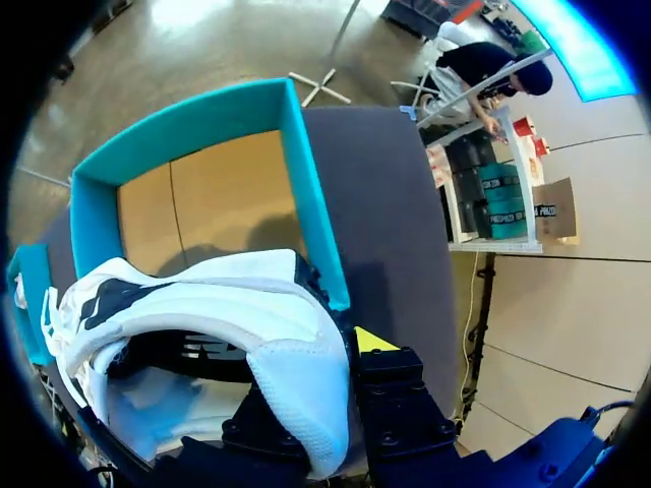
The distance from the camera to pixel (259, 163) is 0.323 m.
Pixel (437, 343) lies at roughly 0.462 m from the camera.
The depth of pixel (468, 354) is 1.619 m.
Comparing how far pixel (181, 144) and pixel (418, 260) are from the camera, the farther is pixel (418, 260).
